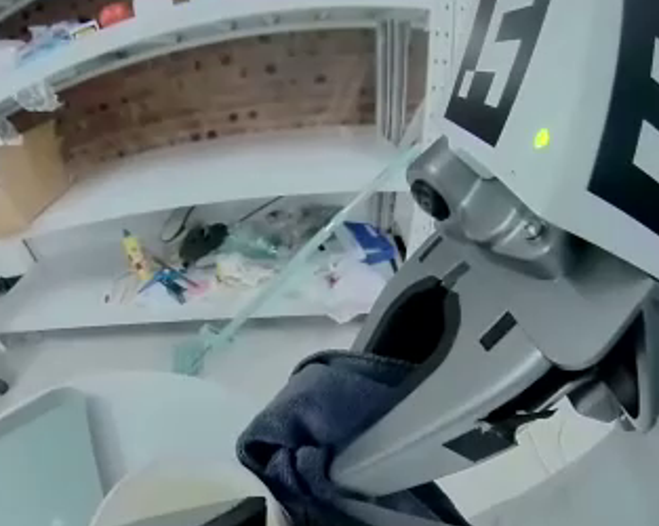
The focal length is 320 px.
Between pixel (135,129) and the cloth at pixel (318,417), the distance is 1568 mm.
Measured from the camera, pixel (135,129) sits behind pixel (118,306) by 223 mm.
In the real scene, pixel (481,341) and pixel (384,434) are separated by 44 mm, point to point.
Along the camera's viewing axis, the cloth at pixel (318,417) is 115 mm out.
Pixel (207,245) sits 1269 mm from the camera.
The z-distance from the camera to pixel (384,434) is 96 mm.
Of pixel (380,455) and pixel (514,381), the more distant from the viewpoint is pixel (380,455).
From the viewpoint of this photo, pixel (481,341) is 85 mm away.
